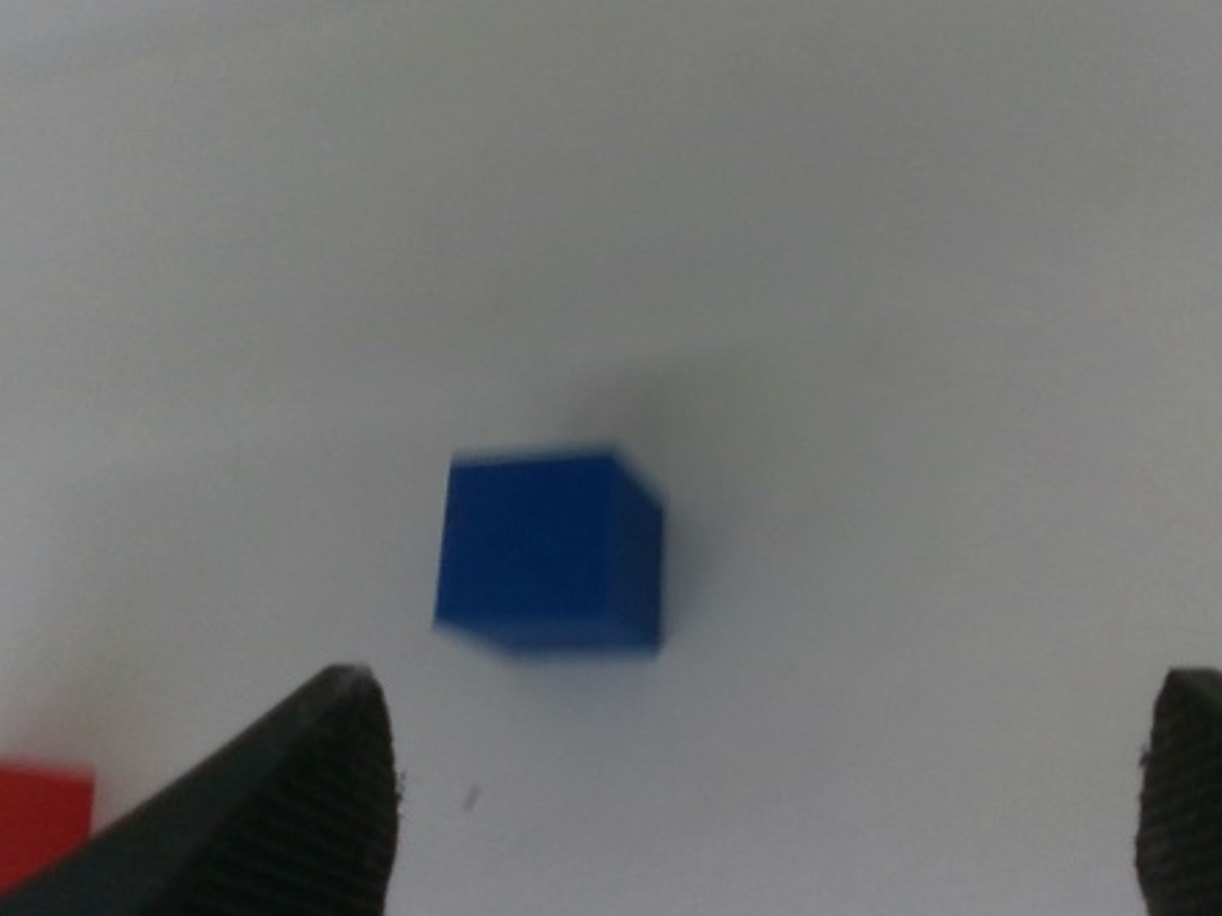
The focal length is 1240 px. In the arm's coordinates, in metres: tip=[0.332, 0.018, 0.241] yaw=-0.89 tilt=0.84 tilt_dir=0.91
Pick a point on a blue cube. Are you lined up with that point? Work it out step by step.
Blue cube: pixel (553, 514)
Where the gripper would land if it went straight down: below the image
Error right in the image: about -0.095 m
Error up in the image: about 0.107 m
Image right, in the arm's axes = (cos(yaw), sin(yaw)) = (cos(-0.89), sin(-0.89)) = (0.629, -0.777)
Image up, in the arm's axes = (-sin(yaw), cos(yaw)) = (0.777, 0.629)
Move = error right * image right + error up * image up = -0.095 * (0.629, -0.777) + 0.107 * (0.777, 0.629) = (0.023, 0.141) m
Goal = tip + move = (0.332, 0.018) + (0.023, 0.141) = (0.355, 0.159) m
Distance to move = sqrt(0.023^2 + 0.141^2) = 0.143 m
Lined up (within 0.02 m)? 0.143 >= 0.02, so no
